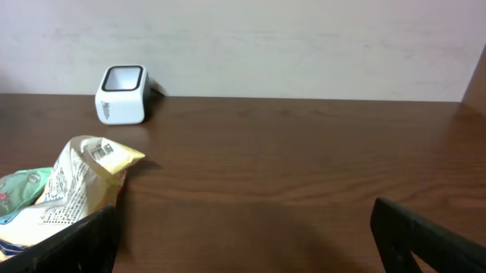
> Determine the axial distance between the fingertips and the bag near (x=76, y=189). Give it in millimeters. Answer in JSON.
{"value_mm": 118}
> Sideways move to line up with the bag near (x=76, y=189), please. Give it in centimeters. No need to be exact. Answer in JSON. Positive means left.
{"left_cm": 16}
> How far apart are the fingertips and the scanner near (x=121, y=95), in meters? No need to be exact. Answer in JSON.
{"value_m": 0.43}
